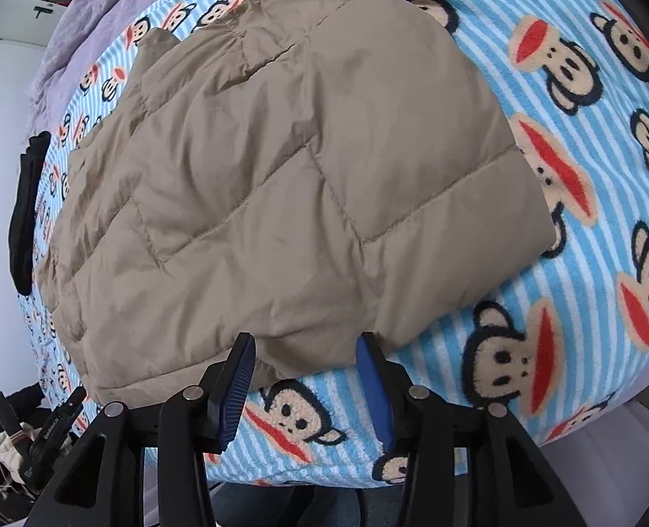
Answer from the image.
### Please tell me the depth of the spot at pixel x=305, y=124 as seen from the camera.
4.6 in.

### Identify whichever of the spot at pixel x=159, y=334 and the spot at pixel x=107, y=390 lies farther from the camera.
The spot at pixel x=107, y=390.

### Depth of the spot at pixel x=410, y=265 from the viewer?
4.3 in.

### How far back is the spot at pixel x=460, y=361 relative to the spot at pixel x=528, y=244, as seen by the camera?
1.5 in.

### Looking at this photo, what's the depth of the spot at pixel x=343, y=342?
5.1 in.

